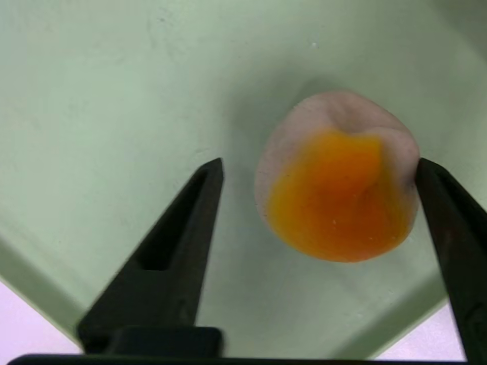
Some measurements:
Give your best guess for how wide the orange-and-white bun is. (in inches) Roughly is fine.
Approx. 2 inches.
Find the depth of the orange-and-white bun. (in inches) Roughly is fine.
Approx. 4 inches.
